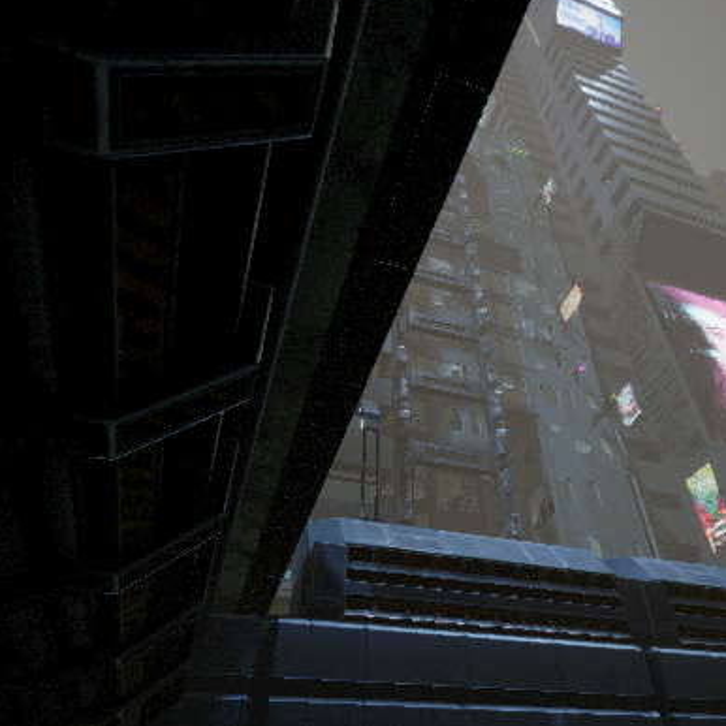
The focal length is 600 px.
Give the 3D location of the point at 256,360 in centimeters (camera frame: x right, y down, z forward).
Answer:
(-45, -1, 272)

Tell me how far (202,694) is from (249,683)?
1.80 ft

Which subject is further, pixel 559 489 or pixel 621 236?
pixel 621 236

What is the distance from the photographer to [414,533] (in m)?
10.5

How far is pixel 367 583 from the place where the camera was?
360 inches

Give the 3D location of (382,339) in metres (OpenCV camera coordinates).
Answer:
(0.17, -0.17, 4.55)

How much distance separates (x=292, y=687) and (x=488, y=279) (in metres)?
32.7

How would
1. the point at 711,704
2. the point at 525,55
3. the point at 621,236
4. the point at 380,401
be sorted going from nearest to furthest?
the point at 711,704 < the point at 380,401 < the point at 621,236 < the point at 525,55

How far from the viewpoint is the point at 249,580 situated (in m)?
7.63

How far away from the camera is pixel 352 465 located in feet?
71.5

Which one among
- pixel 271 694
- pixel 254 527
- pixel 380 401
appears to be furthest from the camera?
pixel 380 401

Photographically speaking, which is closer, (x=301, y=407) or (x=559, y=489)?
(x=301, y=407)

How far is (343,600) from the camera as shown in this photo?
8862 millimetres

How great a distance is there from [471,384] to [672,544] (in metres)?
13.8

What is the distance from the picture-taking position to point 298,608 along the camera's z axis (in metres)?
9.63

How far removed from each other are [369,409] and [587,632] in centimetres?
740

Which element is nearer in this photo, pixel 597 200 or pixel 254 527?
pixel 254 527

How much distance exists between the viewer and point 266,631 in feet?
27.3

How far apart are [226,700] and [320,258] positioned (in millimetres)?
5847

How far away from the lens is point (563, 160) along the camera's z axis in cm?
5559

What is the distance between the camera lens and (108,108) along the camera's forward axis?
4.86ft

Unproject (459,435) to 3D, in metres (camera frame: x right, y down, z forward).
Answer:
(4.67, 3.45, 28.09)

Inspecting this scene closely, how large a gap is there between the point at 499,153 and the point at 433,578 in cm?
4774
